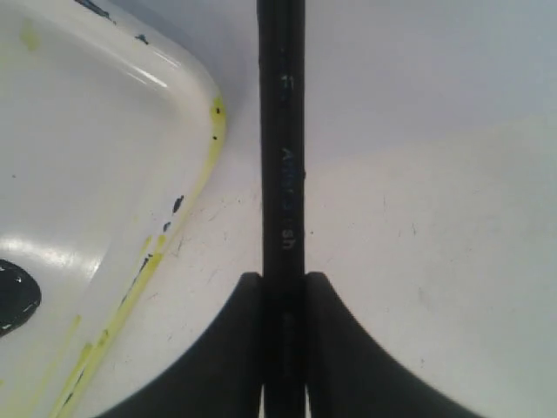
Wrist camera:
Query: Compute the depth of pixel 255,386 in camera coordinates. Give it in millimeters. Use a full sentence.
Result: The distance from the camera to pixel 255,386 is 96 mm.
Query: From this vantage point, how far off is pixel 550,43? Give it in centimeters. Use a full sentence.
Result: The distance between the lens and pixel 550,43 is 18.9 cm.
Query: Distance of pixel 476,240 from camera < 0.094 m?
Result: nope
